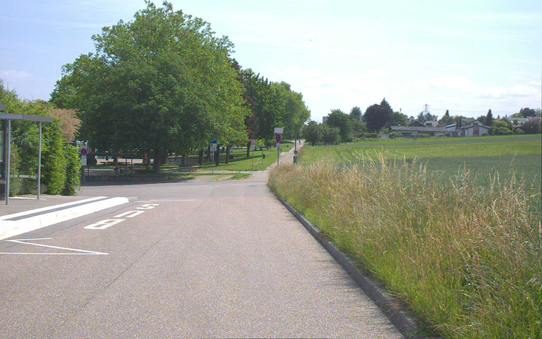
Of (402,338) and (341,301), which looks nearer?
(402,338)

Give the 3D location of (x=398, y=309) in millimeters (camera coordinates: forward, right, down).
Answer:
(8878, 1183, 1310)

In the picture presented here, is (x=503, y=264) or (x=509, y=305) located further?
(x=503, y=264)

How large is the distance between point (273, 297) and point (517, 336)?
524 cm

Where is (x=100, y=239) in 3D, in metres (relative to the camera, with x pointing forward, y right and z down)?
(18.29, -3.20, 1.39)

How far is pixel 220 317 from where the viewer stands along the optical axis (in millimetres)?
9182

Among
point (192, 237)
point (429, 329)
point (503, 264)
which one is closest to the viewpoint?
point (503, 264)

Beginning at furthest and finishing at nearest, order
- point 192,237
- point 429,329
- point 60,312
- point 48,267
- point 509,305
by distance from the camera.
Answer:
point 192,237 > point 48,267 > point 60,312 > point 429,329 > point 509,305

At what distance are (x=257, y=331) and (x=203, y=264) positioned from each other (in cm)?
549

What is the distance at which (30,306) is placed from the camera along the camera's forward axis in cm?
985

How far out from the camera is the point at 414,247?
359 inches

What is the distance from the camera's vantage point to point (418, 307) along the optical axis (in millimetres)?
8365

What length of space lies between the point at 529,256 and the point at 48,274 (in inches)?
306

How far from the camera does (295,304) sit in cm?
1005

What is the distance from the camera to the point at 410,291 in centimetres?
860

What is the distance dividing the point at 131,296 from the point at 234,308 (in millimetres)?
1460

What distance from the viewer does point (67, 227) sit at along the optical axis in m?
21.6

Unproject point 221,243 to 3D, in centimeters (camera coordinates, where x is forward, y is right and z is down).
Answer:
(1768, -87, 140)

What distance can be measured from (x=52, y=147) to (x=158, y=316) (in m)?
26.9

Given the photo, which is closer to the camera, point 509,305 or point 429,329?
point 509,305

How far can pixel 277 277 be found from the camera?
40.6ft

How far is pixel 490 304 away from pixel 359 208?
8110 mm

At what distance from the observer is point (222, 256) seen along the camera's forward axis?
15.2 m
